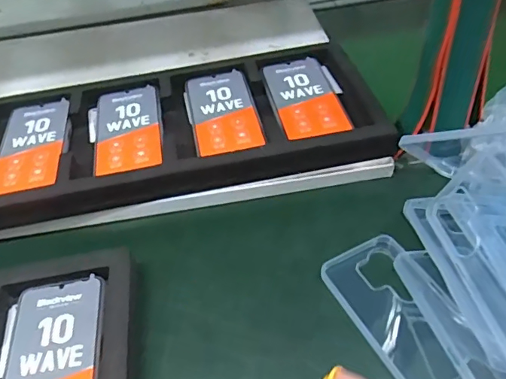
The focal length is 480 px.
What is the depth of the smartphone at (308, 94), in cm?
59.4
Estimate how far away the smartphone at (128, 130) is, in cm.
58.1
